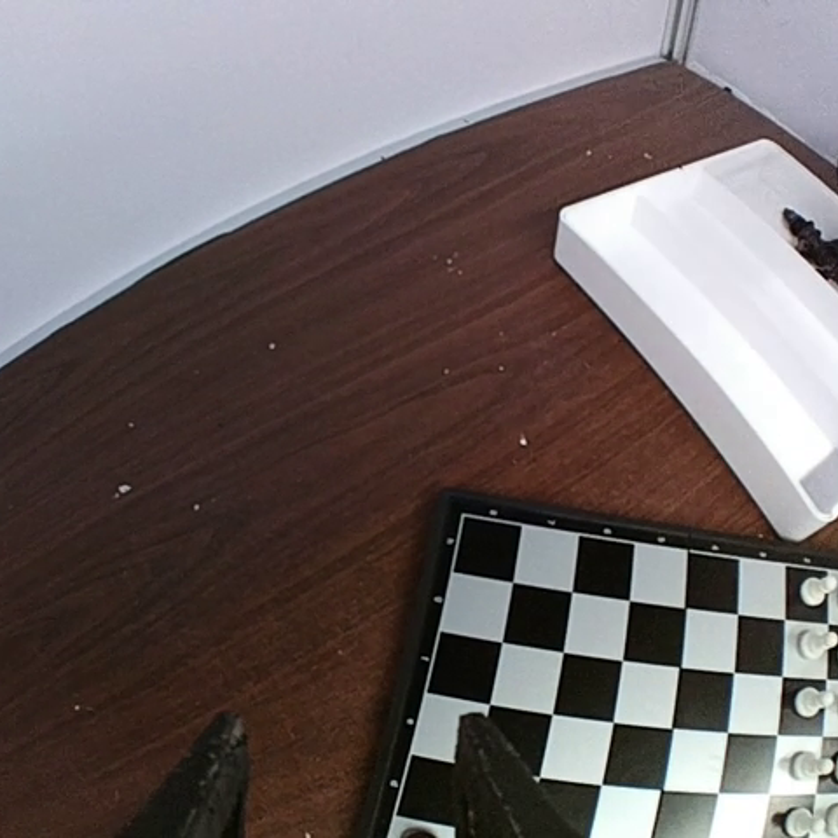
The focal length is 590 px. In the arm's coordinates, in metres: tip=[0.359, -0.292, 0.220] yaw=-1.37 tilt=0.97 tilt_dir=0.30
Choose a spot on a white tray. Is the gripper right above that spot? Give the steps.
White tray: pixel (774, 357)
Going straight down, the gripper lands at: (407, 748)
Offset right in the image ≈ 0.272 m
Offset up in the image ≈ 0.220 m
Image right, in the arm's axes = (cos(yaw), sin(yaw)) = (cos(-1.37), sin(-1.37)) = (0.199, -0.980)
Image up, in the arm's axes = (-sin(yaw), cos(yaw)) = (0.980, 0.199)
Move = offset right × image right + offset up × image up = 0.272 × (0.199, -0.980) + 0.220 × (0.980, 0.199) = (0.270, -0.223) m
Goal = tip + move = (0.359, -0.292) + (0.270, -0.223) = (0.629, -0.515) m
Length of the move = √(0.270² + (-0.223)²) = 0.350 m
Lined up (within 0.02 m)? 0.350 ≥ 0.02, so no
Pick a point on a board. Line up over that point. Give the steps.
Board: pixel (627, 646)
Going straight down, the gripper lands at: (407, 748)
Offset right in the image ≈ 0.113 m
Offset up in the image ≈ 0.041 m
Image right, in the arm's axes = (cos(yaw), sin(yaw)) = (cos(-1.37), sin(-1.37)) = (0.199, -0.980)
Image up, in the arm's axes = (-sin(yaw), cos(yaw)) = (0.980, 0.199)
Move = offset right × image right + offset up × image up = 0.113 × (0.199, -0.980) + 0.041 × (0.980, 0.199) = (0.063, -0.103) m
Goal = tip + move = (0.359, -0.292) + (0.063, -0.103) = (0.422, -0.395) m
Length of the move = √(0.063² + (-0.103)²) = 0.121 m
Lined up before the move (within 0.02 m)? 0.121 ≥ 0.02, so no
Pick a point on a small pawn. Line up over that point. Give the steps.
Small pawn: pixel (816, 589)
Going straight down, the gripper lands at: (407, 748)
Offset right in the image ≈ 0.234 m
Offset up in the image ≈ 0.053 m
Image right, in the arm's axes = (cos(yaw), sin(yaw)) = (cos(-1.37), sin(-1.37)) = (0.199, -0.980)
Image up, in the arm's axes = (-sin(yaw), cos(yaw)) = (0.980, 0.199)
Move = offset right × image right + offset up × image up = 0.234 × (0.199, -0.980) + 0.053 × (0.980, 0.199) = (0.099, -0.219) m
Goal = tip + move = (0.359, -0.292) + (0.099, -0.219) = (0.458, -0.511) m
Length of the move = √(0.099² + (-0.219)²) = 0.240 m
Lined up before the move (within 0.02 m)? 0.240 ≥ 0.02, so no
